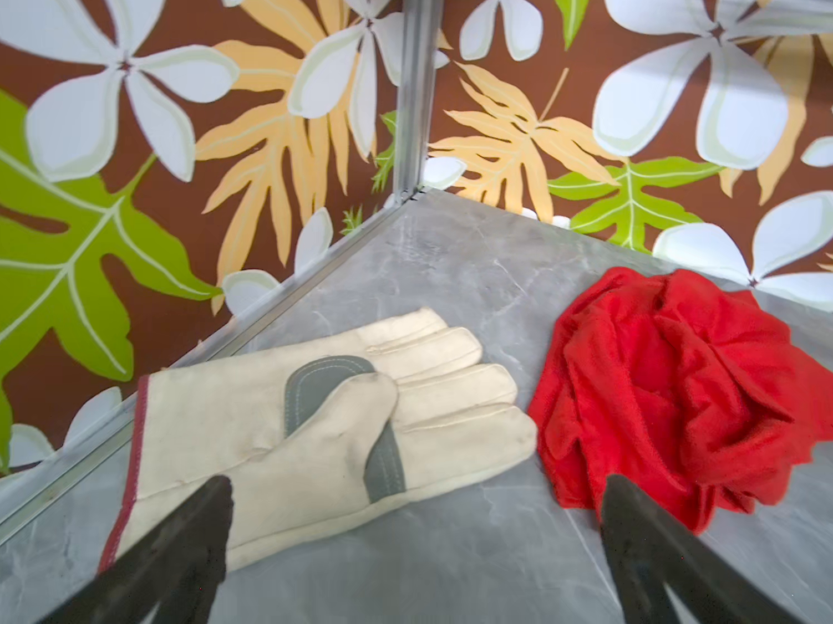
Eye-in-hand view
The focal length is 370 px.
Query: State the distance between the gripper fingertips and the cream work glove at <323, 420>. Measure in millimetres. Digits only.
Result: 154
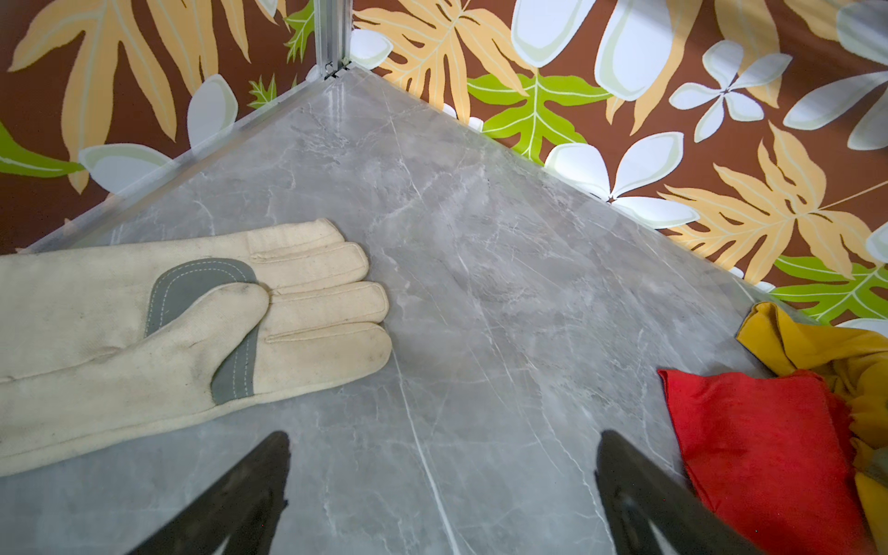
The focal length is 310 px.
Query: State the distance between the gripper fingertips and the red cloth at <759, 447>. Measure in millimetres. Digits only.
Result: 331
